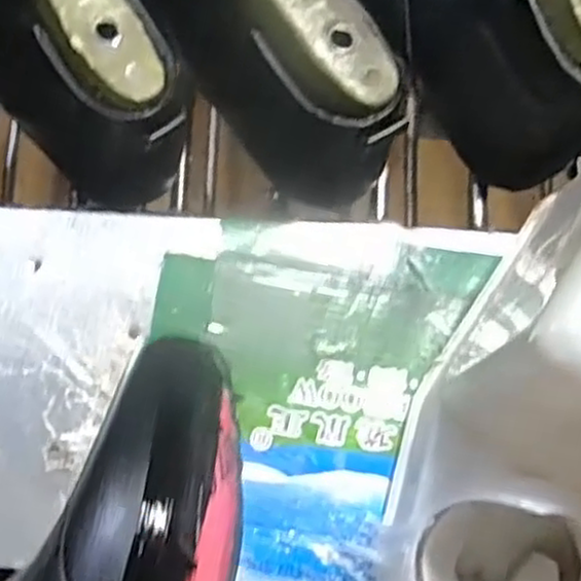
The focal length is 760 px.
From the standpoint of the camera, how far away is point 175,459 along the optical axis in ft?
0.870

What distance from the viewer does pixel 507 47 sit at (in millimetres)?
484

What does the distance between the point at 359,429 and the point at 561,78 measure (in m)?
0.226

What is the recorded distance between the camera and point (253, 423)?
41.7 centimetres

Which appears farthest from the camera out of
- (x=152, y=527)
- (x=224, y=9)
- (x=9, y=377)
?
(x=224, y=9)

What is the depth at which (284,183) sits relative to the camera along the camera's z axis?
1.664 feet

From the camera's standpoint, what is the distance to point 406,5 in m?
0.514

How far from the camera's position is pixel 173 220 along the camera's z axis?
1.498 feet

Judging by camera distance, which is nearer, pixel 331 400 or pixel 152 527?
pixel 152 527

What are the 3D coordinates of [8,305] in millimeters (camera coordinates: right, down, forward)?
(-167, 10, 439)

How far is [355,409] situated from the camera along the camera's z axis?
425mm

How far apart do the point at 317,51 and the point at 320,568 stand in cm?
27.4

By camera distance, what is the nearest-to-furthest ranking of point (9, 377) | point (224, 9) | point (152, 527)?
point (152, 527)
point (9, 377)
point (224, 9)

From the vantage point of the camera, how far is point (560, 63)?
46.5cm

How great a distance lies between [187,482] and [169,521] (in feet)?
0.063

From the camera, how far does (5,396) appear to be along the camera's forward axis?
41.8cm

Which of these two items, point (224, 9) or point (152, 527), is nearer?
point (152, 527)

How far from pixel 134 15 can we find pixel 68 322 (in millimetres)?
167

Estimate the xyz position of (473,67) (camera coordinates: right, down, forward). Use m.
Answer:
(0.108, -0.130, 0.505)

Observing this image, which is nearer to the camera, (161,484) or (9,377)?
(161,484)

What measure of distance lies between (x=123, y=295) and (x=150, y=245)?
0.034 meters

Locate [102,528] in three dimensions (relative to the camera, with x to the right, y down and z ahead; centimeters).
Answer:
(-6.5, 8.1, 24.6)

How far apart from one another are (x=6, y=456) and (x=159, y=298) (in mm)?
125
